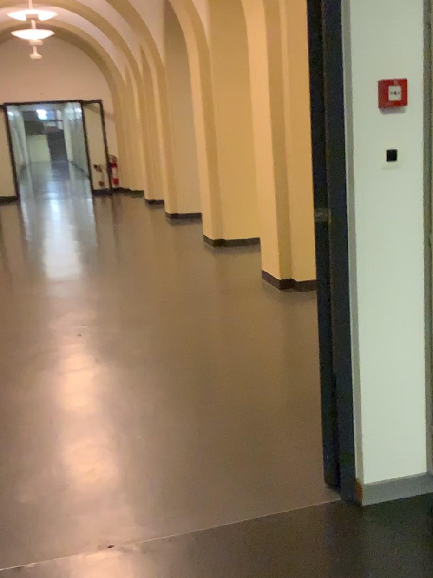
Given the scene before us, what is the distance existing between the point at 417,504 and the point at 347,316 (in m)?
0.81

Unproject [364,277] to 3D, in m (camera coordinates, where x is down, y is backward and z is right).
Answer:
(-0.04, -2.56, 0.52)

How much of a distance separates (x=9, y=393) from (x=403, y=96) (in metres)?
2.86

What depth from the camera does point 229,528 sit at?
2667 millimetres

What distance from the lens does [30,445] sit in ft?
11.7

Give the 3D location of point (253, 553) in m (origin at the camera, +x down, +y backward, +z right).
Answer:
(0.90, -2.49, 0.13)

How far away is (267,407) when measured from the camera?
150 inches

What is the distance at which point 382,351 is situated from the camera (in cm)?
264

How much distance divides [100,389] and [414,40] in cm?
263

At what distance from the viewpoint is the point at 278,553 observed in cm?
248

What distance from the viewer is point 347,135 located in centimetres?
245

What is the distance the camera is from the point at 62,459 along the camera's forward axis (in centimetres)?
338

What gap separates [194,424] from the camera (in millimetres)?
3670

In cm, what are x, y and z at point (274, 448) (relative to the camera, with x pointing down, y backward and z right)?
(72, -332, 26)

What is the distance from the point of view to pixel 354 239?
2520mm
